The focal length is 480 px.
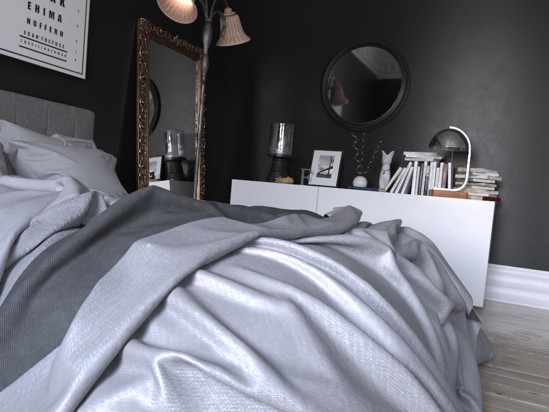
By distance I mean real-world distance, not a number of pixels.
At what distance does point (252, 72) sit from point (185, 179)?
1562 millimetres

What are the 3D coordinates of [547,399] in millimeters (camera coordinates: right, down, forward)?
(1231, 832, 2147)

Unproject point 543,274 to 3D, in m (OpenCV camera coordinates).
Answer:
(2.34, 0.52, 4.13)

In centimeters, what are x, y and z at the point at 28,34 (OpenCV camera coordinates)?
(-164, -121, 316)

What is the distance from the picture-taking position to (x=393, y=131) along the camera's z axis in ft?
15.4

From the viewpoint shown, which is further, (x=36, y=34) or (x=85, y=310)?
(x=36, y=34)

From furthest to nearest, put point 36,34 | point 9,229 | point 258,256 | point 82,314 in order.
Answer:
point 36,34, point 9,229, point 258,256, point 82,314

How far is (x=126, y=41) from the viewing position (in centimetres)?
401

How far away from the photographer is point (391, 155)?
173 inches

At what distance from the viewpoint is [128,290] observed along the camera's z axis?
3.51 ft

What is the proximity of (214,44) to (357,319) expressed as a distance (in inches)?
181

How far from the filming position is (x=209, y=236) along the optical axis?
1309 millimetres

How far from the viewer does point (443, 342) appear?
5.83 ft

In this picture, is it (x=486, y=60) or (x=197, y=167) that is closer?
(x=197, y=167)

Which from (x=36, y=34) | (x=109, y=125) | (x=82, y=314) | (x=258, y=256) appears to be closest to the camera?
(x=82, y=314)

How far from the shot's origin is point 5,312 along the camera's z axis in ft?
3.60

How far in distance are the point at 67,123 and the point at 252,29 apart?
108 inches

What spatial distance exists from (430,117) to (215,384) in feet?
13.7

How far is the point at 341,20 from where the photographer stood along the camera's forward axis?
16.1 ft

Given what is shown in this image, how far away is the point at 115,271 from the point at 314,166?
13.1 ft

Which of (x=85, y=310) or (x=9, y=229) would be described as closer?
(x=85, y=310)

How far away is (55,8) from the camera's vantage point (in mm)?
3321

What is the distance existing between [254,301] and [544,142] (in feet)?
13.1
